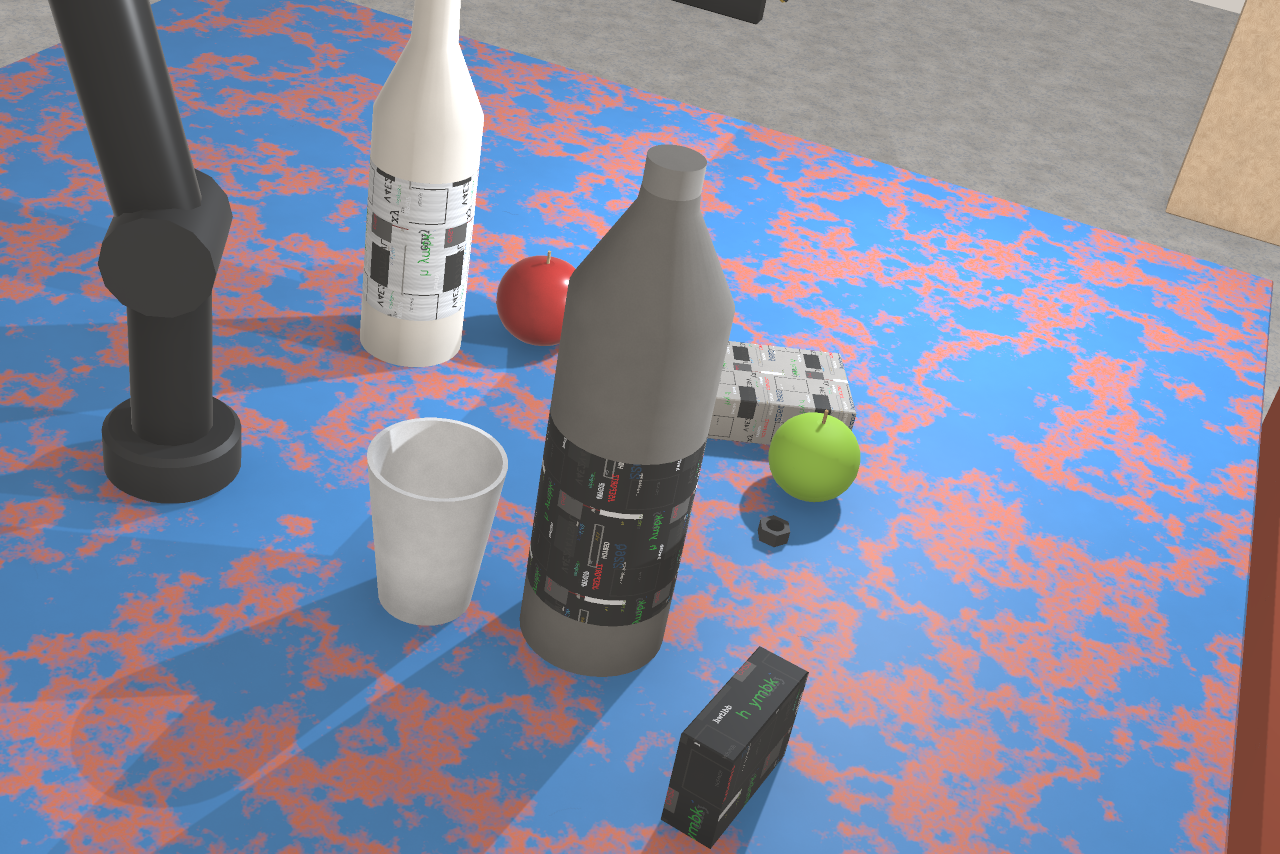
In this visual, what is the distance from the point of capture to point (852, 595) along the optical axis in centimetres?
98.6

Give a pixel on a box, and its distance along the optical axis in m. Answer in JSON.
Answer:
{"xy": [733, 746], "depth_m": 0.768}

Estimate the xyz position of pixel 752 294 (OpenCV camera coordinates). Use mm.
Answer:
(96, -113, 1295)

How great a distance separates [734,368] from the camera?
3.686 feet

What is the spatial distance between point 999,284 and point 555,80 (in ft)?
1.742

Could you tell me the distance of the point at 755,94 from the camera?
369.0 centimetres

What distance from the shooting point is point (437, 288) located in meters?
1.092

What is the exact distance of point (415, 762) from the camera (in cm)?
81.5

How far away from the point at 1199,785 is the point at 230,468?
62.1 cm

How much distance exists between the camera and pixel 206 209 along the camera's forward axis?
0.883 meters

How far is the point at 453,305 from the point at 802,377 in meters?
0.262

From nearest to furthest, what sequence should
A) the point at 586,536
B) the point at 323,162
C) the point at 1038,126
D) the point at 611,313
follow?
1. the point at 611,313
2. the point at 586,536
3. the point at 323,162
4. the point at 1038,126

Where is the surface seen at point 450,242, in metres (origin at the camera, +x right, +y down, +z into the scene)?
(-0.134, -0.130, 1.076)

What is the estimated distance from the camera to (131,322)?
2.975 feet

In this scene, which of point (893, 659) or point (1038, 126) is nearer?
point (893, 659)

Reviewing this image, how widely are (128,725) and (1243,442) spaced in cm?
87.2

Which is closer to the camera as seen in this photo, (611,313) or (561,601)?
(611,313)

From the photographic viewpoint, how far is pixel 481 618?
915 mm

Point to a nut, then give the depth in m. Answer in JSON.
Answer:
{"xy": [773, 531], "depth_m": 1.012}
